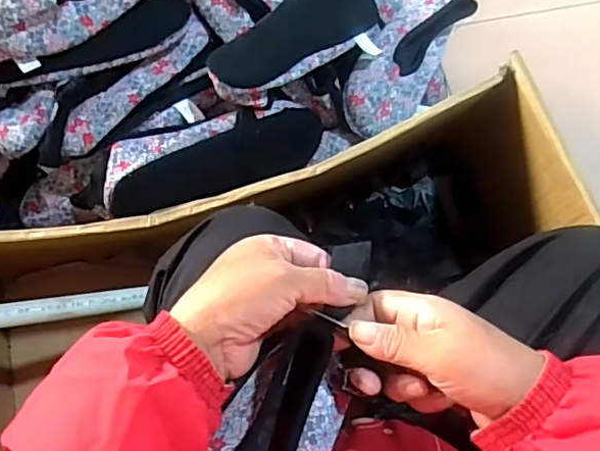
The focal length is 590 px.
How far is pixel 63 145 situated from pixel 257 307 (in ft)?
1.32

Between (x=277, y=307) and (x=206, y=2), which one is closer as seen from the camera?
(x=277, y=307)

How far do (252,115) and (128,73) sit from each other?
166 mm

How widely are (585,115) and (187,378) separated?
85.5 cm

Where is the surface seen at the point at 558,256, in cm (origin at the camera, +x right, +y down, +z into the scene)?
(21.5, 2.6, 49.6)

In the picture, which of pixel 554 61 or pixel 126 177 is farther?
pixel 554 61

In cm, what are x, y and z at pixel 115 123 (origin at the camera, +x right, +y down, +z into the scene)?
(-20.8, -11.5, 65.4)

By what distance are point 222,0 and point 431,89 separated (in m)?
0.31

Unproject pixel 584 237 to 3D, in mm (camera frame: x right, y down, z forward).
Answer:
(235, 10, 494)

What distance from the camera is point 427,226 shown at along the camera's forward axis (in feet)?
2.63

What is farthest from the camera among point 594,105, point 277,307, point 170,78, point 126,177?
point 594,105

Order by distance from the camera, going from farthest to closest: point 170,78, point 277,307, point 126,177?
point 170,78
point 126,177
point 277,307

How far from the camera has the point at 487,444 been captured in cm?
35.3

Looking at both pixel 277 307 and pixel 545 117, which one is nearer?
pixel 277 307

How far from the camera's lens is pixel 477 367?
1.085ft

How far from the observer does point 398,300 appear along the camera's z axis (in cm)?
37.8

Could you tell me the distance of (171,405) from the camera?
1.027ft

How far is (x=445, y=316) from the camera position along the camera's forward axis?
35.2 cm

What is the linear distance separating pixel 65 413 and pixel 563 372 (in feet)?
0.91

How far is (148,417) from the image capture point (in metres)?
0.31

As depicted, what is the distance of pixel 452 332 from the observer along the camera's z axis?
0.34m

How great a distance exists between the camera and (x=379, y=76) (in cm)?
71.5

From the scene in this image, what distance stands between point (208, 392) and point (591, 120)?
33.48 inches
